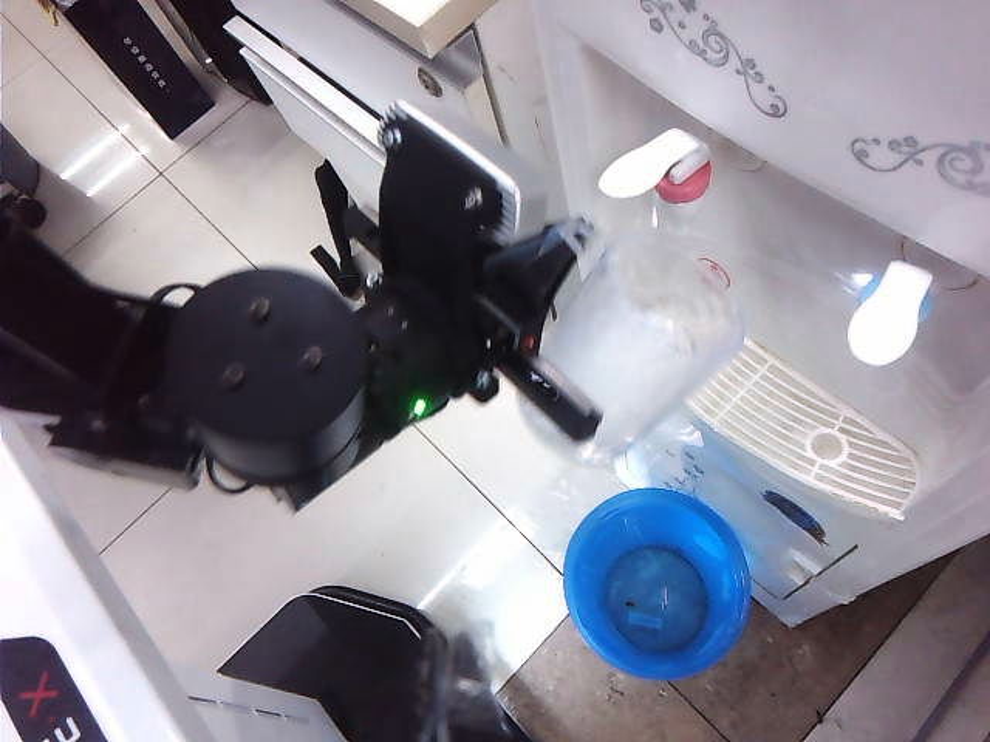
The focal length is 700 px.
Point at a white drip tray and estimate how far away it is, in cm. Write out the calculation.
Location: (758, 401)
Endpoints: (785, 474), (836, 398)
Size in the image = √((836 − 785)² + (474 − 398)²) = 92 px
Actual size ≈ 5.9 cm
Distance = focal length × actual size / size in the image = 700 × 5.9 / 92 = 44.9 cm
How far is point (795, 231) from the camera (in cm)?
34.3
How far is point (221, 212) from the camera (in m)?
1.550
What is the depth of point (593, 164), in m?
0.379
